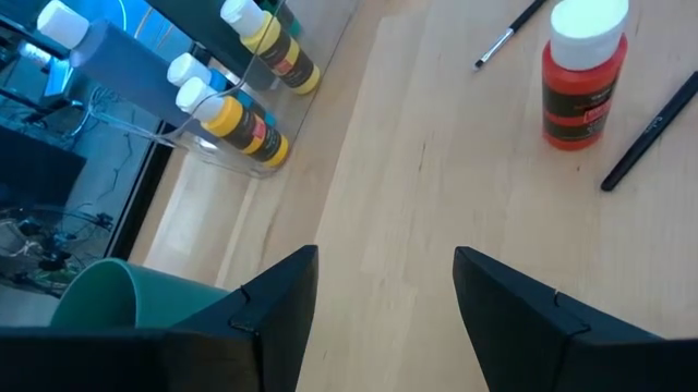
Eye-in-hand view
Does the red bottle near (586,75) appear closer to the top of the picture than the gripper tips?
Yes.
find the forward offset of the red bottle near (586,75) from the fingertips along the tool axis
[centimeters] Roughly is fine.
Around 7 centimeters forward.
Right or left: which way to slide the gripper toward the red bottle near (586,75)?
Right!
